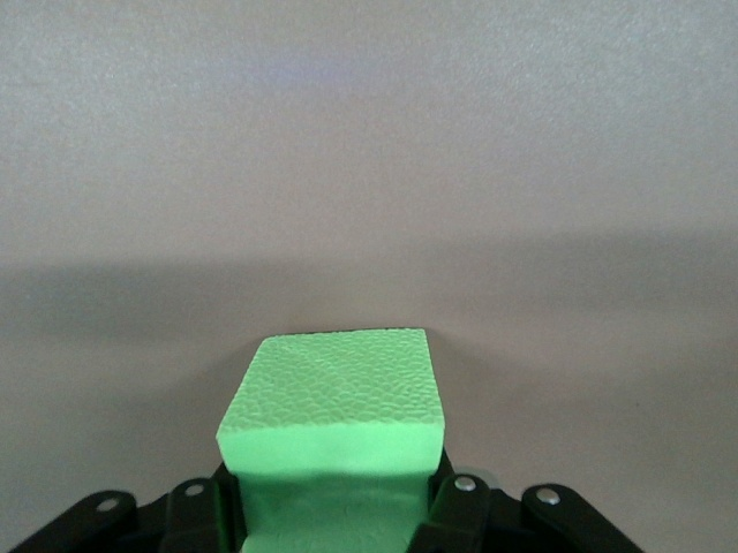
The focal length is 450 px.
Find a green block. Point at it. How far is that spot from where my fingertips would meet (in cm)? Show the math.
Where the fingertips would meet: at (342, 440), depth ≈ 16.4 cm
Green block: at (331, 429), depth ≈ 11.0 cm
Forward = object depth - fingertip depth = 11.0 - 16.4 = -5.4 cm
Right of the fingertips ≈ 0.1 cm
Down from the fingertips ≈ -2.2 cm
Total distance = sqrt(forward^2 + right^2 + down^2) = sqrt((-5.4)^2 + 0.1^2 + (-2.2)^2) = 5.8 cm
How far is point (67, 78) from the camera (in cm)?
15.4
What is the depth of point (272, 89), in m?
0.154
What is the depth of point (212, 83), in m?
0.154
